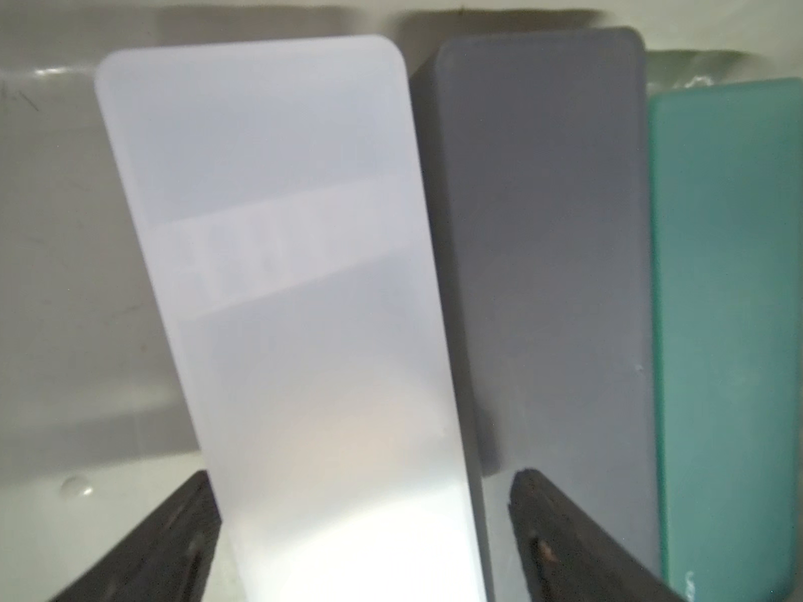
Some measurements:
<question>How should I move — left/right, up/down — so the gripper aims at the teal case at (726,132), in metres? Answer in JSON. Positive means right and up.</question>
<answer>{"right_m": 0.121, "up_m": 0.083}</answer>
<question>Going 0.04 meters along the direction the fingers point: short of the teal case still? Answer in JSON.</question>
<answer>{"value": true}</answer>
